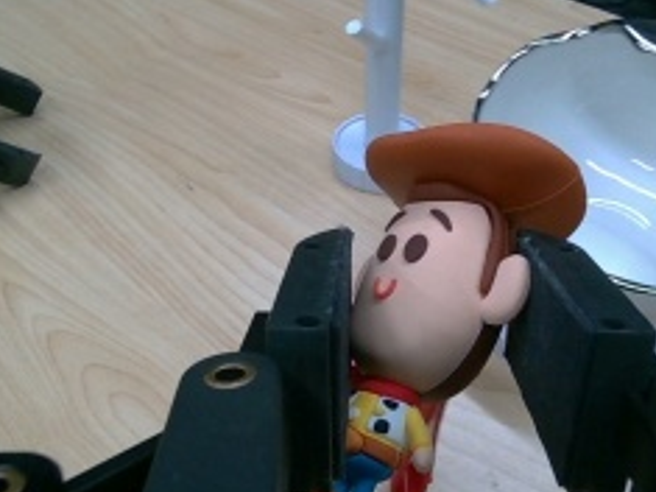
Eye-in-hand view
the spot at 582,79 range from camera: 0.286 metres
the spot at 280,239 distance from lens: 0.333 metres
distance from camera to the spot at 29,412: 0.274 metres
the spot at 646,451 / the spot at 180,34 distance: 0.481 metres
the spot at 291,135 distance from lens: 0.393 metres
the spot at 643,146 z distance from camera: 0.290 metres
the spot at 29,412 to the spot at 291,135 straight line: 0.214 metres
